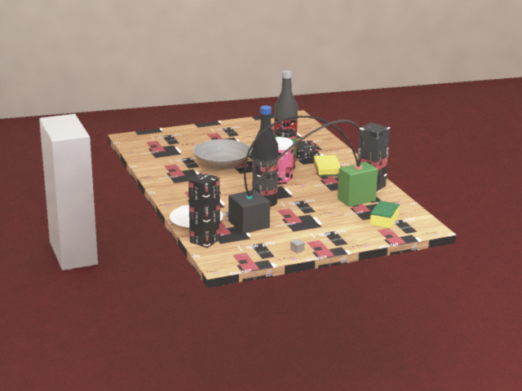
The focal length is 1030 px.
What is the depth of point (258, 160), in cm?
301.1
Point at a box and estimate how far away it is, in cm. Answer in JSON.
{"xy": [204, 209], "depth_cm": 278.3}
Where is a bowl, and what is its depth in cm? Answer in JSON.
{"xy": [222, 153], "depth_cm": 341.3}
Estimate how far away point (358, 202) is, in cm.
308.6
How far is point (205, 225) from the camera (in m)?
2.801
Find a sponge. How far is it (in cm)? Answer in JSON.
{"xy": [326, 165], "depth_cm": 329.0}
